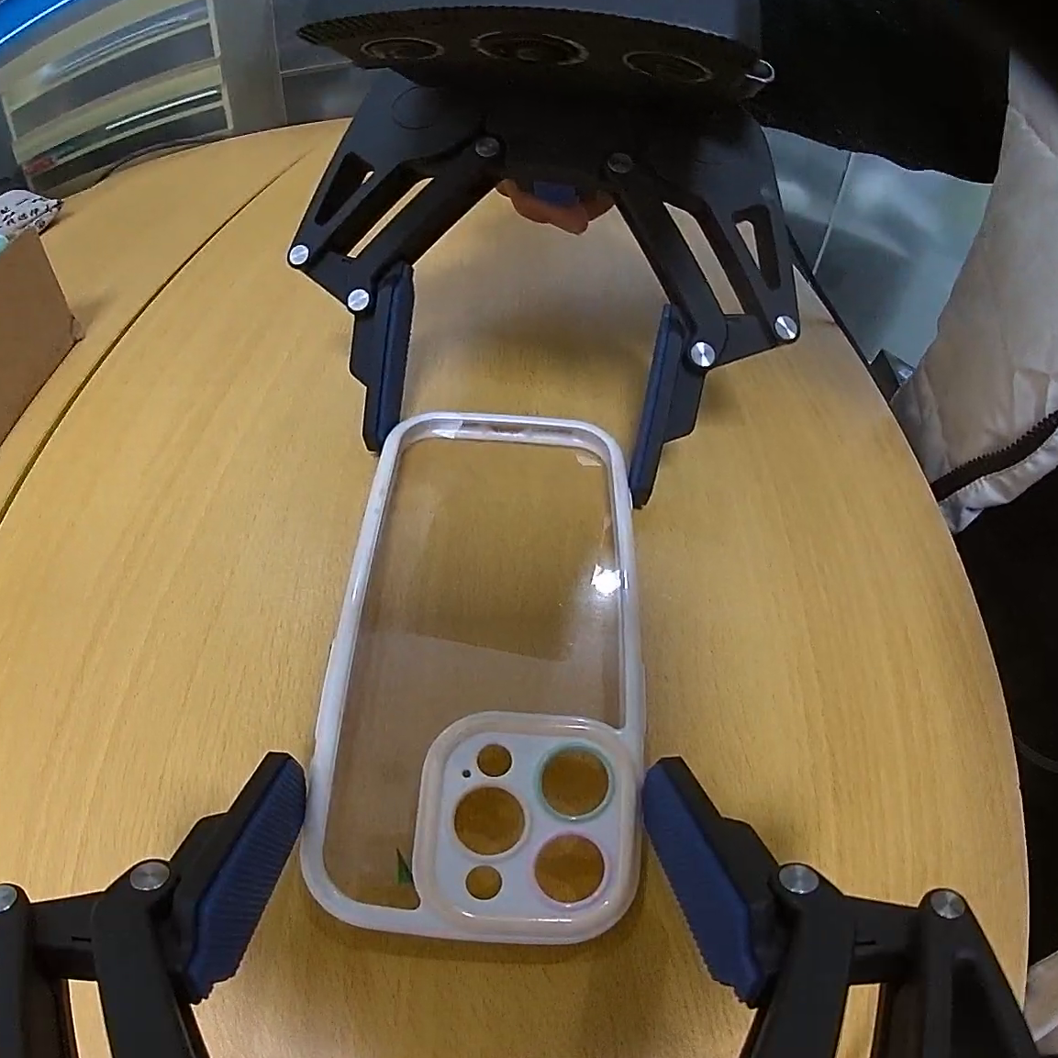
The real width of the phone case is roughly 7 cm.
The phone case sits 11 cm from the camera.
